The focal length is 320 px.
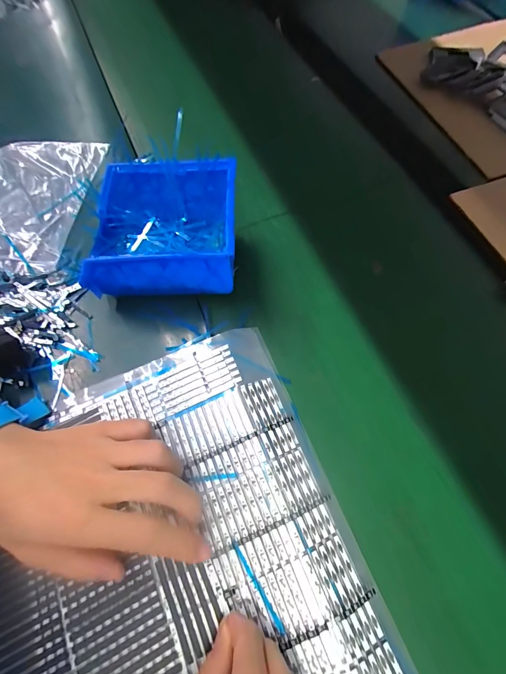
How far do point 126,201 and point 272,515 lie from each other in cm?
30.8

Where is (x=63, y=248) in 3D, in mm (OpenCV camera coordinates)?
(-206, -97, 343)

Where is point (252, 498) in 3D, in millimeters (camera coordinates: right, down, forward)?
(-1, 120, 235)

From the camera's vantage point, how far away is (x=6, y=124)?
0.542 metres

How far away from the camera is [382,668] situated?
0.196 meters

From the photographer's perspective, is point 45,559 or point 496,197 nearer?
point 45,559

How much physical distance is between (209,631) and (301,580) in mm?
68

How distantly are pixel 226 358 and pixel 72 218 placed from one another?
0.243m

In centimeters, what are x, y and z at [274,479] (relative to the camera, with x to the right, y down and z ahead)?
(1.6, 10.7, 23.7)

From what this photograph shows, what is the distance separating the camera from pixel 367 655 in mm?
198

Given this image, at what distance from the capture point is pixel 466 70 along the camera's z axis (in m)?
0.464

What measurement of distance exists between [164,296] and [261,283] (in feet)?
0.328

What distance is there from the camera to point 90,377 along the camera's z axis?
28.6 centimetres

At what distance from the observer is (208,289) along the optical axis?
0.988ft

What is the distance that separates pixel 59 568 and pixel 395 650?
225 mm

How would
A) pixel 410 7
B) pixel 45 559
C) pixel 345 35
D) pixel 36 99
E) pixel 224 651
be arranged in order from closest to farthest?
pixel 224 651 → pixel 45 559 → pixel 36 99 → pixel 410 7 → pixel 345 35

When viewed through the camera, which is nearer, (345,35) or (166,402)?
(166,402)

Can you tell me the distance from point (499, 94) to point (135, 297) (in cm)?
56.9

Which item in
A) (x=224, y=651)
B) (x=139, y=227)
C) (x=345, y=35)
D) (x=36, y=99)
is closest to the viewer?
(x=224, y=651)

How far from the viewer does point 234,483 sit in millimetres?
241

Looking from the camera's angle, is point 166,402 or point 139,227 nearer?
point 166,402

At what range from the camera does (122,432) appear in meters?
0.232

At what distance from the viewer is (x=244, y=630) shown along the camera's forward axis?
0.611ft
